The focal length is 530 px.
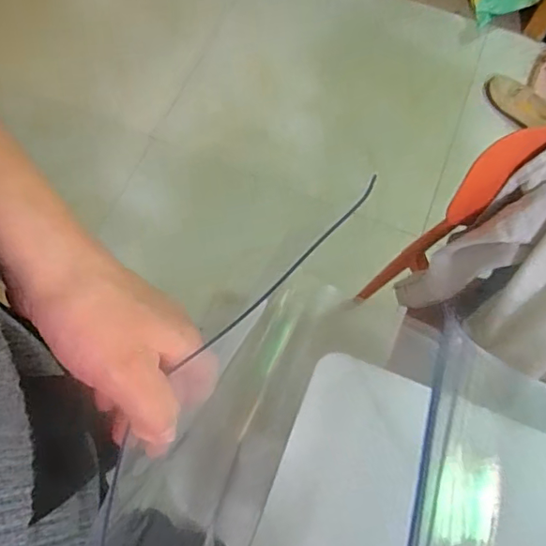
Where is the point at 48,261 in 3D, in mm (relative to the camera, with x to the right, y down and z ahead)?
(-96, -5, 226)

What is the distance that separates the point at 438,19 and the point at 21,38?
134.0cm

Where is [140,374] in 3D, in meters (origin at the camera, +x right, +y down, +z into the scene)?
(-0.058, 0.044, 0.235)

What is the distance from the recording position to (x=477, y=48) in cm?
164.4

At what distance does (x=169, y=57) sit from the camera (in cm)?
169.0

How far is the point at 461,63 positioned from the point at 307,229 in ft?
2.553

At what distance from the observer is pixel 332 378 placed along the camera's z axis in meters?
0.573

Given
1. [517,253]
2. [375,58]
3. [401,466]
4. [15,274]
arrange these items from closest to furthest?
1. [15,274]
2. [401,466]
3. [517,253]
4. [375,58]

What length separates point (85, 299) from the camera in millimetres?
226

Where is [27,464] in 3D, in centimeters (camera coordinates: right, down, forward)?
(-9.7, 7.6, 21.4)

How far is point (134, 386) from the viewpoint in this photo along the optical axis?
234mm

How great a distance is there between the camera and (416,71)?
5.175ft

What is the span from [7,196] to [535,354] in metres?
0.630

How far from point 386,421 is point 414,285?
0.402m

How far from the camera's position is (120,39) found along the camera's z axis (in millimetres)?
1705

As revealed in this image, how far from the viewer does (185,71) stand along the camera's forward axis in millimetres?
1654

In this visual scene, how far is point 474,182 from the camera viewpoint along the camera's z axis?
72.9 cm

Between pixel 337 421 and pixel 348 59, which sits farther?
pixel 348 59

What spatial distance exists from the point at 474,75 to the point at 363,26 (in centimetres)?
37.0

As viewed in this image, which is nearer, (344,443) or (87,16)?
(344,443)

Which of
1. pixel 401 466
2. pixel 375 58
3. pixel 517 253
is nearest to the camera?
pixel 401 466

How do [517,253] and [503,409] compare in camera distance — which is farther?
[517,253]

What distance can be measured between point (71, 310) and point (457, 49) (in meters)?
1.716
